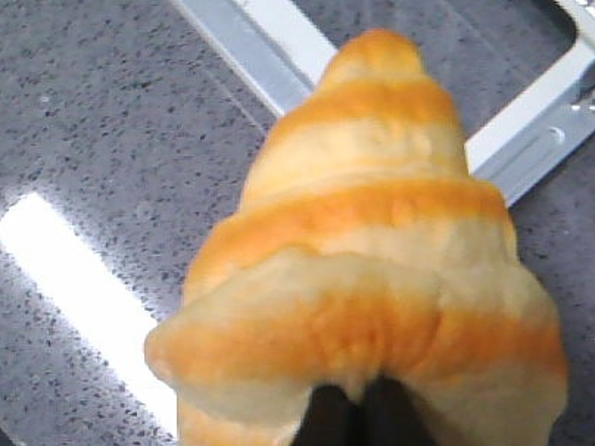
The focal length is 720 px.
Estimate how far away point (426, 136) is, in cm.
14.0
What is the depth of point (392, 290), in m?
0.12
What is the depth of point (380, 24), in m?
0.35
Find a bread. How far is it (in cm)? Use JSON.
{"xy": [363, 262], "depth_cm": 12.0}
